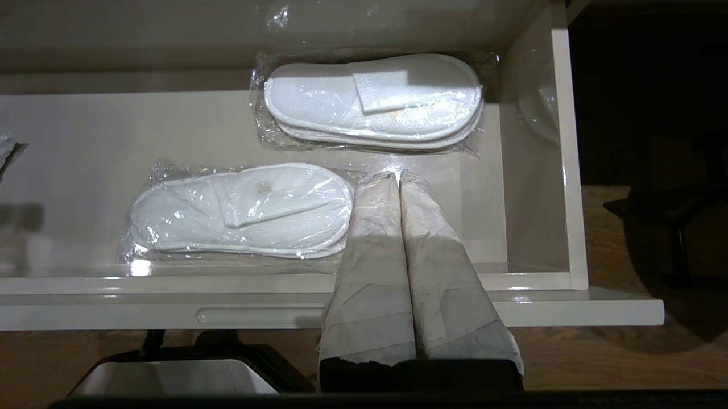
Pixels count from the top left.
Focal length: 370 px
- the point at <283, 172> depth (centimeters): 43.3
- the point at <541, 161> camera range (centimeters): 34.6
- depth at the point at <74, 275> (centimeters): 43.9
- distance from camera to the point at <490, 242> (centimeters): 44.3
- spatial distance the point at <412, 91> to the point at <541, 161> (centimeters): 16.5
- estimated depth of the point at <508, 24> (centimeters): 37.8
